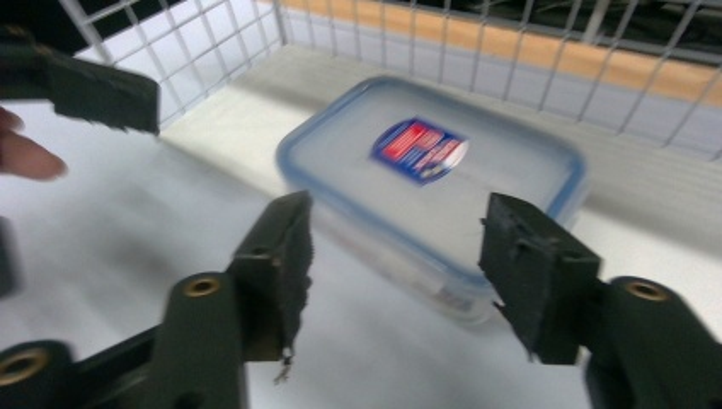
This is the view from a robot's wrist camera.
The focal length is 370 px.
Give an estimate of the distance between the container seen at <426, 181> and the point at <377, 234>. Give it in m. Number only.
0.032
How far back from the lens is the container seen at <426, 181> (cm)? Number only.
15.4
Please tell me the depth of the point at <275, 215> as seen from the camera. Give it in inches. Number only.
3.4
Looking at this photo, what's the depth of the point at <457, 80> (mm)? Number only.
293
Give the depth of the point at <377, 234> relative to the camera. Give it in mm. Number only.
141
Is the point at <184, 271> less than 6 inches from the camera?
No.
